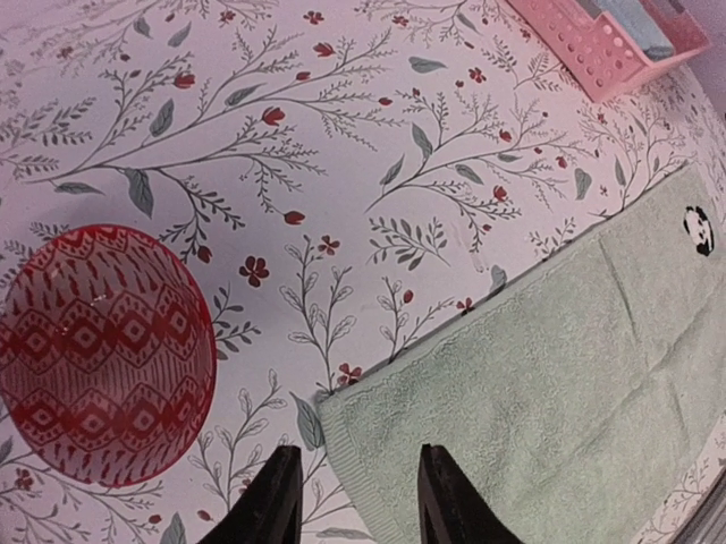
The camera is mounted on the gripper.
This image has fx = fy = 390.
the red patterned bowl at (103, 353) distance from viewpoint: 17.7 cm
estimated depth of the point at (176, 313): 18.2 cm
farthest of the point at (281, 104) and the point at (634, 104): The point at (634, 104)
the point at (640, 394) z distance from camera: 24.7 cm
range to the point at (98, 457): 13.8 cm
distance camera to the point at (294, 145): 23.7 cm
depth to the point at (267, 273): 21.5 cm
